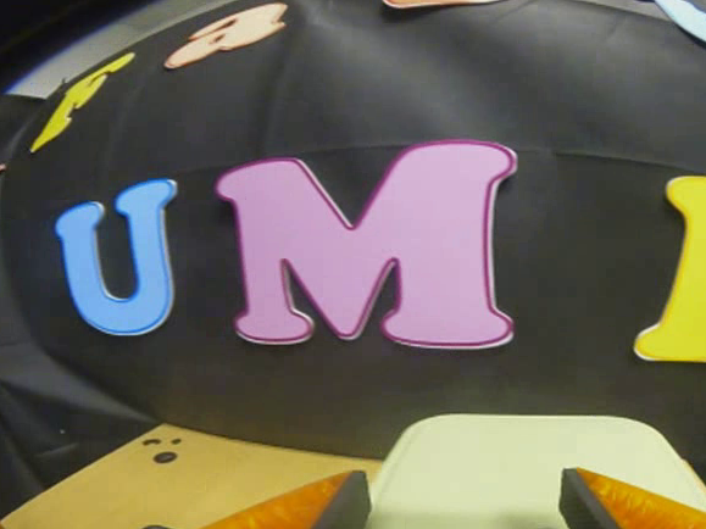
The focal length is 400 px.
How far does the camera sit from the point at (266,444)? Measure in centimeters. 64.9 cm
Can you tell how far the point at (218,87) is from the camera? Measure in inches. 19.4 in
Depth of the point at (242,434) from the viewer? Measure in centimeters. 64.9 cm
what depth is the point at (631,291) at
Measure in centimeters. 35.2 cm
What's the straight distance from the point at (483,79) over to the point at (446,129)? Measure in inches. 3.3 in
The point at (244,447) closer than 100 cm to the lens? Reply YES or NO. YES
